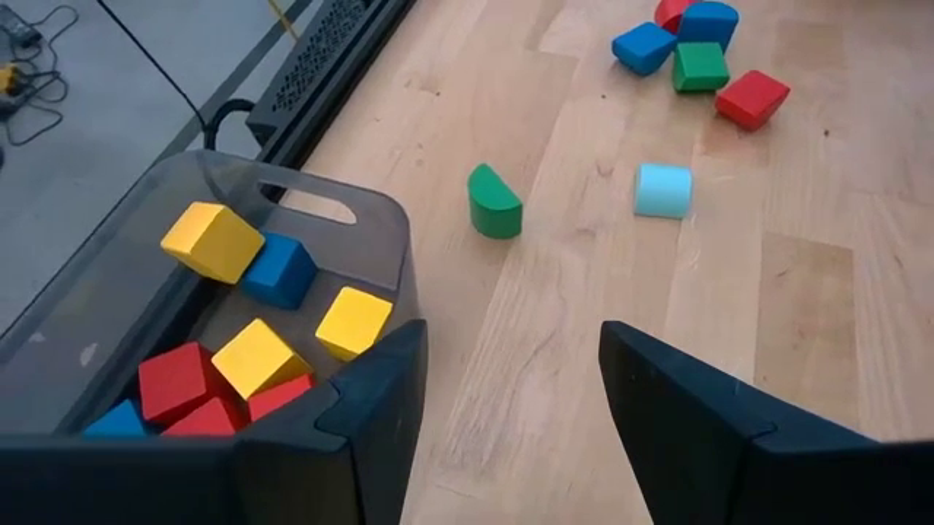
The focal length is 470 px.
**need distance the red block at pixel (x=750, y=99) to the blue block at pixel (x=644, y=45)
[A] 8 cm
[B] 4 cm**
A

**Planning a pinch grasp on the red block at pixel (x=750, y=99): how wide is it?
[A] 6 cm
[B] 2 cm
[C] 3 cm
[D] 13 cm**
C

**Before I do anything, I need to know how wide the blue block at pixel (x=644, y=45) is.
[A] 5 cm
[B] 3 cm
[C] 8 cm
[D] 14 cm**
B

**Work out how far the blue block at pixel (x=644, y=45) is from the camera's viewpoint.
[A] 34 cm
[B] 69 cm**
A

